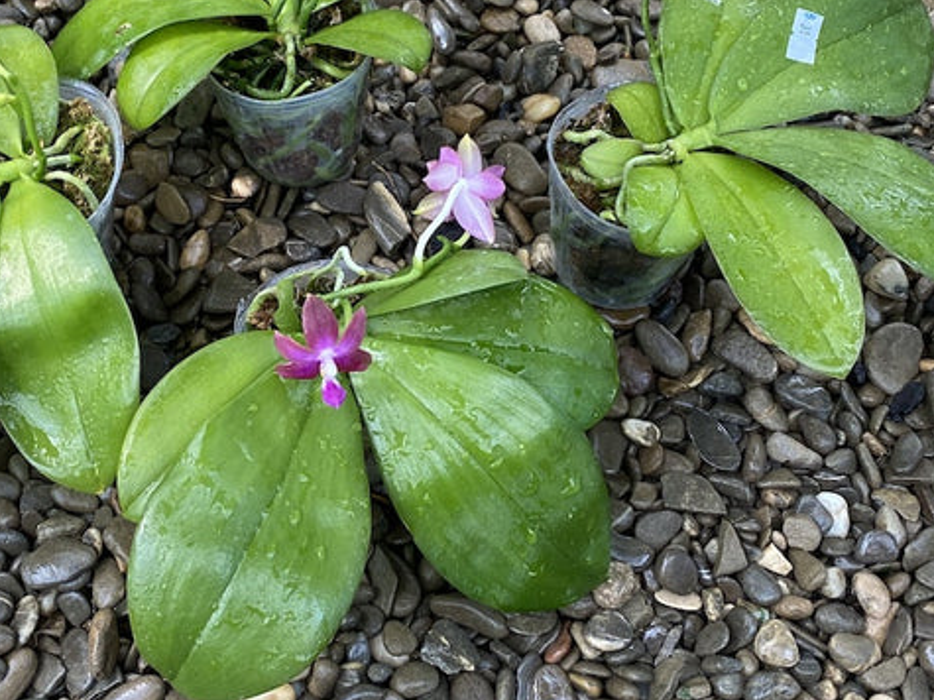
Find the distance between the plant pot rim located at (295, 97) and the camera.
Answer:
87.8 cm.
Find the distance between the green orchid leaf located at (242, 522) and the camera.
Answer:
72.8 cm.
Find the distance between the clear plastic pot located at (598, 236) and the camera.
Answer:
85.2 cm.
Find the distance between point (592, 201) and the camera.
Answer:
85.7 cm.
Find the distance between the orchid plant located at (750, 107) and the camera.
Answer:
82.7 cm.
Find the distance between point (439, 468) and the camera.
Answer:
74.2 cm.
